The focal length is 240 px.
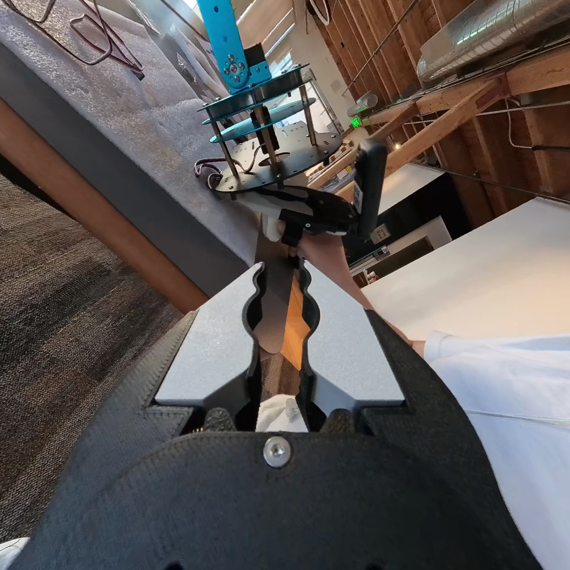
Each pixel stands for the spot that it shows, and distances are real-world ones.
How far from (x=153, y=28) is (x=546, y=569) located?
0.755m

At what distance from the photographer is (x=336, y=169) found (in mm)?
4926

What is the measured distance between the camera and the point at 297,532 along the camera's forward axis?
0.132ft

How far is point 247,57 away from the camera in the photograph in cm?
21.3

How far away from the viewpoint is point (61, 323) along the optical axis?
98.5cm

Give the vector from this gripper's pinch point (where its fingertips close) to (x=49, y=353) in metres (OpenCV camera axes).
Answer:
(-0.894, 0.274, 0.756)

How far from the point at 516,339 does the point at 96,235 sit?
431mm

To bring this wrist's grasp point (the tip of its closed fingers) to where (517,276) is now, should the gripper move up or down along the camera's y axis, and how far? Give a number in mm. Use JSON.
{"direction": "up", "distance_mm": 70}

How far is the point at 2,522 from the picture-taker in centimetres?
65.8

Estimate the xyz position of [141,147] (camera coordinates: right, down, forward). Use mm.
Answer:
(-124, -119, 207)

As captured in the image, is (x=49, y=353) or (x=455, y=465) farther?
(x=49, y=353)

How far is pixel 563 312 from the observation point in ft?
6.100

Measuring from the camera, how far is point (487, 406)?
23.0 cm

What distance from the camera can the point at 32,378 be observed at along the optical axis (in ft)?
2.752

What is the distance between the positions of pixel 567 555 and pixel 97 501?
0.256 meters

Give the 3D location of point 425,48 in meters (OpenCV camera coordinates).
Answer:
(1.680, -2.821, 2.853)

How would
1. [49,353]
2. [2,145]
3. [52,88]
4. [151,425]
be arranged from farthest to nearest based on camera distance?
1. [49,353]
2. [52,88]
3. [2,145]
4. [151,425]

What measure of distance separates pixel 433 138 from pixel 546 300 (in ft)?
6.312

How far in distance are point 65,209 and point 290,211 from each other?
0.203 metres

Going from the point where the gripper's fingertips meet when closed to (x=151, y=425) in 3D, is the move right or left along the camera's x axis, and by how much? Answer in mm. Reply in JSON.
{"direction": "left", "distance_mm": 32}

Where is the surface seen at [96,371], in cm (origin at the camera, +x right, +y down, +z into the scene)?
(-78.7, 36.2, 99.8)

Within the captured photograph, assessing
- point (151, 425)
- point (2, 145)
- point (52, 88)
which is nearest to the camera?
point (151, 425)

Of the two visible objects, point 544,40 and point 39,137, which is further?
point 544,40

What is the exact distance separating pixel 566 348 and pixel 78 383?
1334 mm

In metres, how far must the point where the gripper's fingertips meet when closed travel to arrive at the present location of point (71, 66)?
0.229

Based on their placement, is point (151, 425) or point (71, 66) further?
point (71, 66)

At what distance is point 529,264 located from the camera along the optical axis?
2330 millimetres
